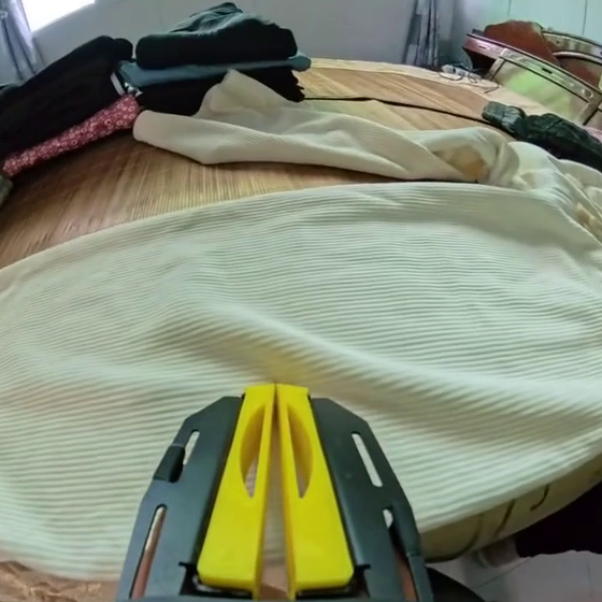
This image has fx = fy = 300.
- Is the spot at <225, 305> less than 8.6 centimetres from the camera? Format: JSON
- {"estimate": false}
- From the camera, how far is the spot at <370, 313>, in cm? Format: JSON
- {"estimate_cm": 18.9}
- From where this photo was taken, how far away is the spot at <240, 575>, in cm? Format: JSON
- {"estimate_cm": 4.5}
- The spot at <372, 268> is further than the spot at <396, 391> by how much, in cm? Format: JSON
- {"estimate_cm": 7.5}
